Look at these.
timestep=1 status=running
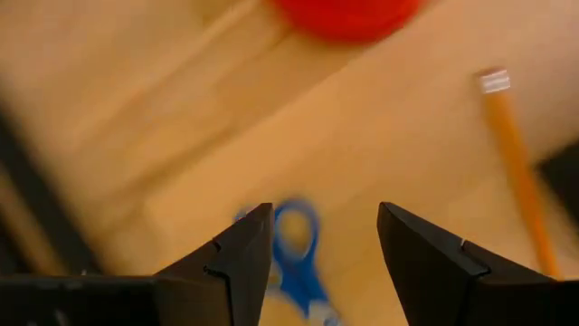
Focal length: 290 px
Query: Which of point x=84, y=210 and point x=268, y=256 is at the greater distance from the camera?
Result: Point x=84, y=210
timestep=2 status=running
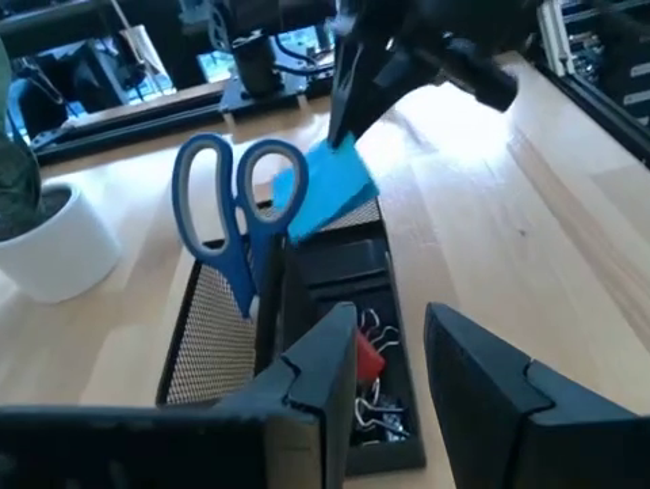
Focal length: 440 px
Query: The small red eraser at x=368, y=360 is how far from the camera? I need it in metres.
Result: 0.256 m
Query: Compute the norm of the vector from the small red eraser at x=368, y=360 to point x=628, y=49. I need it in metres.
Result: 0.593 m
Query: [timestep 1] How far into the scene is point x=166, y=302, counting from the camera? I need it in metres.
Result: 0.035 m
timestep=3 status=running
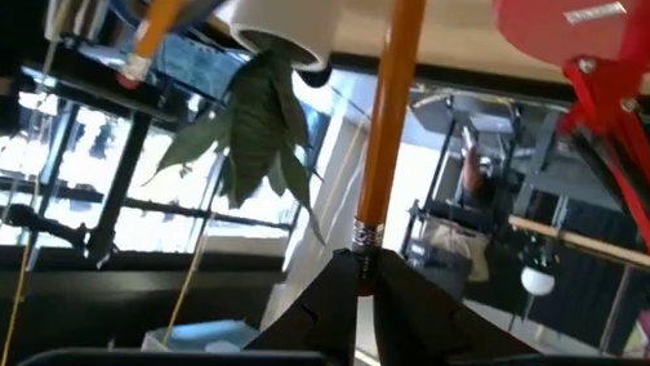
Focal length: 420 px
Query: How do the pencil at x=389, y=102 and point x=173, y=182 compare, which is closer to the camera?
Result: The pencil at x=389, y=102
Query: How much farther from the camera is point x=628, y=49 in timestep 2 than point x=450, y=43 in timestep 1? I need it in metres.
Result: 0.333 m
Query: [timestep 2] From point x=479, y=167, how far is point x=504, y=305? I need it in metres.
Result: 0.171 m
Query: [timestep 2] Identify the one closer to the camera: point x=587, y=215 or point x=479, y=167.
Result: Point x=587, y=215
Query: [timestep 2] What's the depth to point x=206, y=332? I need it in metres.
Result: 0.345 m
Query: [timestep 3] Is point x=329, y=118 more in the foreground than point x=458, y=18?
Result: No
